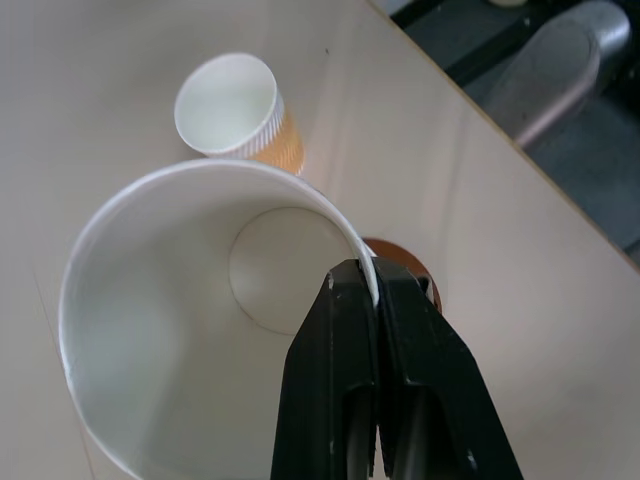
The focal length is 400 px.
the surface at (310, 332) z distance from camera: 7 centimeters
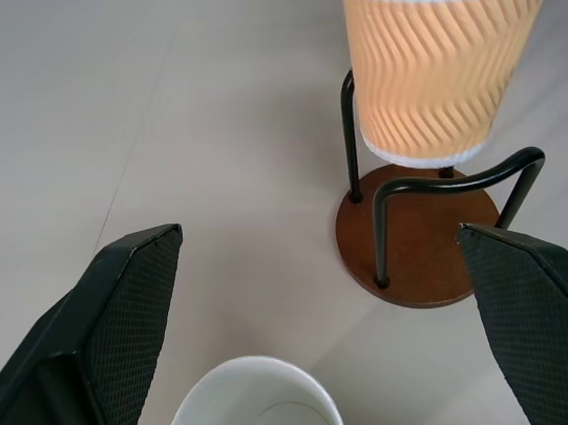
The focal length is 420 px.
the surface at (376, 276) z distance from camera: 27 centimeters
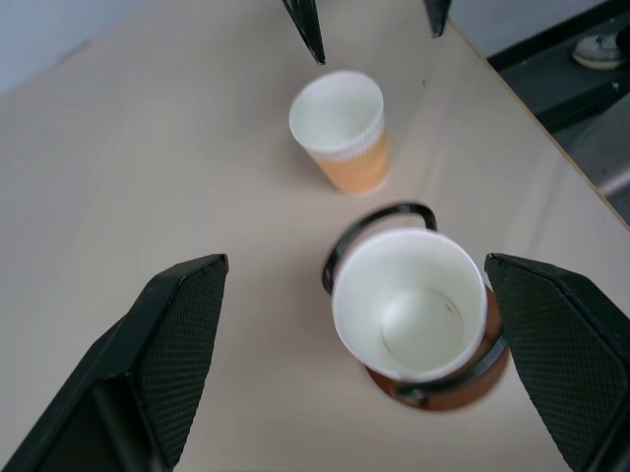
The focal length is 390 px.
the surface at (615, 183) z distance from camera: 49 centimeters
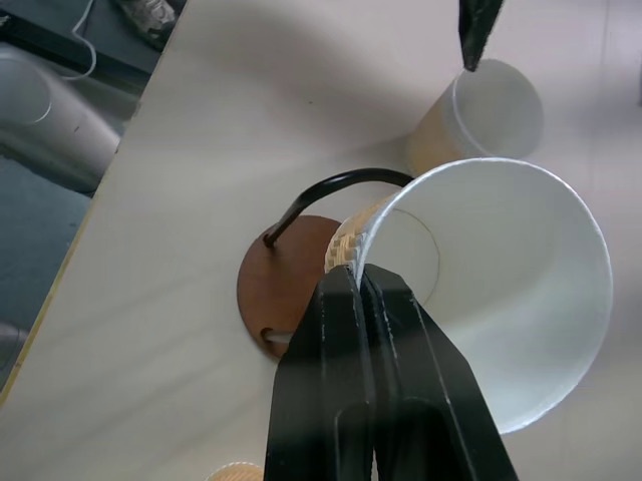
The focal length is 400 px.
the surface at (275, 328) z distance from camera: 27 centimeters
